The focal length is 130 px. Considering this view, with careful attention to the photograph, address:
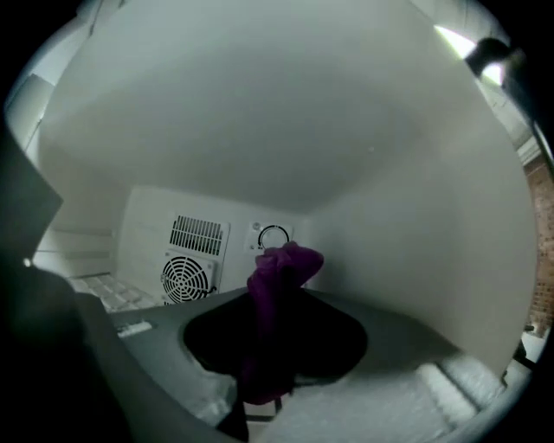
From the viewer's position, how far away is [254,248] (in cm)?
17.9

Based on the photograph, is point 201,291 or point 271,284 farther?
point 201,291

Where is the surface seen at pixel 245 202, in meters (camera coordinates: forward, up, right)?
(0.181, 0.029, -0.048)

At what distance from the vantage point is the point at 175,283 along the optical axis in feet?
0.509

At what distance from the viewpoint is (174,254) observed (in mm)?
164

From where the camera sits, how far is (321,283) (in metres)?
0.142

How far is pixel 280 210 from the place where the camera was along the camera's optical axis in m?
0.183

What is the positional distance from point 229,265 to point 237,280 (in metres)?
0.024

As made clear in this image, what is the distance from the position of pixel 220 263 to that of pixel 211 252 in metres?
0.020

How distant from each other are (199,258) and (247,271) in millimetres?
72

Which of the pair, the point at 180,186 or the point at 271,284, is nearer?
the point at 271,284

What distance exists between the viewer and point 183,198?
17.6cm

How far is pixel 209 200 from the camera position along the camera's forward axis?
17.9 centimetres

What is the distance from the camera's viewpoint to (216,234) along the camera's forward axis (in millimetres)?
177

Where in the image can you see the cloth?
[286,260]

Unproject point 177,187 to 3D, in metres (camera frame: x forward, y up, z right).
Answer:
(0.165, 0.055, -0.154)

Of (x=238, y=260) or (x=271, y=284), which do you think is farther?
(x=238, y=260)

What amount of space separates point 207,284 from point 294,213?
160 mm
